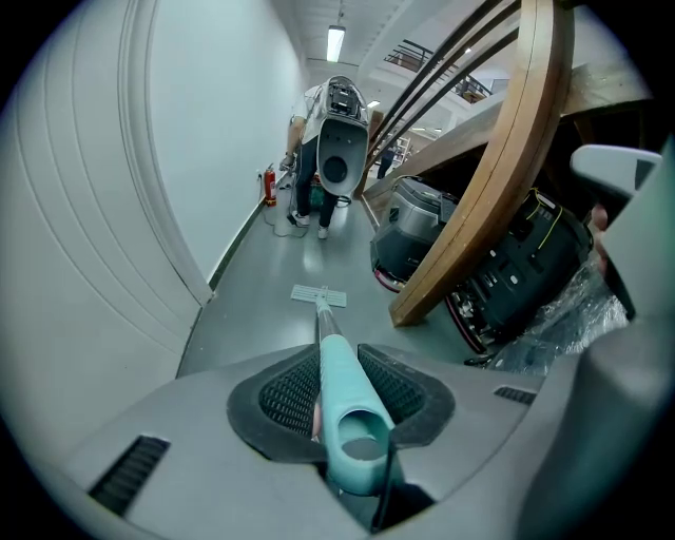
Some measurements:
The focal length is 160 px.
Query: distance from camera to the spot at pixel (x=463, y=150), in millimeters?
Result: 682 millimeters
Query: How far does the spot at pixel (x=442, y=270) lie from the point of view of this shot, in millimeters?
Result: 708 millimeters
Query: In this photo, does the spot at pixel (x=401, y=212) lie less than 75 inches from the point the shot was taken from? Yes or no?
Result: yes
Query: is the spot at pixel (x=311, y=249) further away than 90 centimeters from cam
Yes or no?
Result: yes
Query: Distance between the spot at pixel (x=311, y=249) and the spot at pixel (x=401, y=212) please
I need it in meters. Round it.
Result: 0.91 meters
